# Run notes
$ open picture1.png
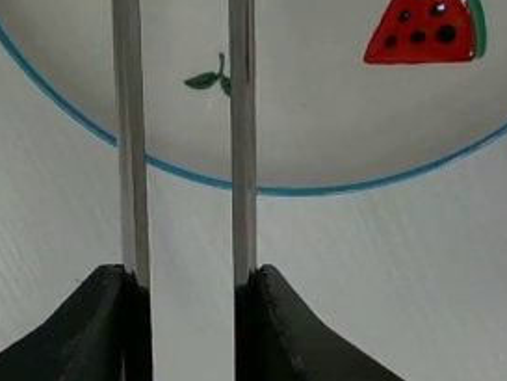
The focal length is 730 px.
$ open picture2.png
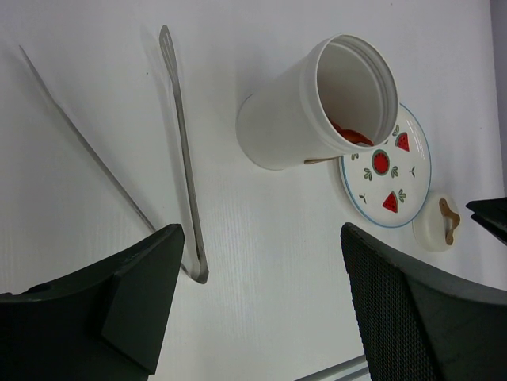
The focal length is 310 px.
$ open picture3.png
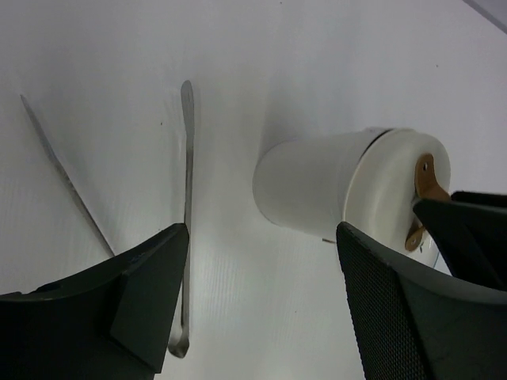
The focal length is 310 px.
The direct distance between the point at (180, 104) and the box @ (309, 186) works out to 6.1 inches.
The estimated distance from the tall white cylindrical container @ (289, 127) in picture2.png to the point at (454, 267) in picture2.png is 19.5 inches.
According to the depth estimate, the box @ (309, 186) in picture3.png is 10.6 inches from the camera.
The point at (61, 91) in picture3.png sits 10.3 inches from the camera.
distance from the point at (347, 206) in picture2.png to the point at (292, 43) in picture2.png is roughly 9.6 inches
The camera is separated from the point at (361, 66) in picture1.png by 8.8 inches.
